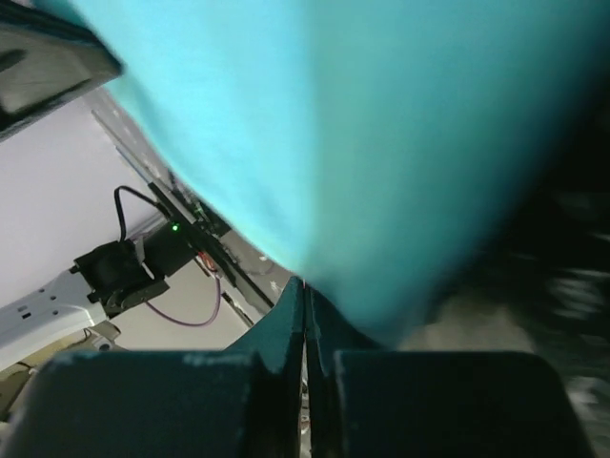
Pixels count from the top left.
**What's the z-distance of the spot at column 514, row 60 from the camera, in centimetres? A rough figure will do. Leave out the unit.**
4

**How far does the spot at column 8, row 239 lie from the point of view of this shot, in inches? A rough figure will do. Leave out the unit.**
26

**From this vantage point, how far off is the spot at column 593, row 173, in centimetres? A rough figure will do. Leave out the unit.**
4

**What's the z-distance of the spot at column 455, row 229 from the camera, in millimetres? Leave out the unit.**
69

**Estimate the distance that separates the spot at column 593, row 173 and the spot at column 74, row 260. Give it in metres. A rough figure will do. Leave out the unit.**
0.52

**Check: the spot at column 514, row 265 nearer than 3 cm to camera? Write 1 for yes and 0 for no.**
0

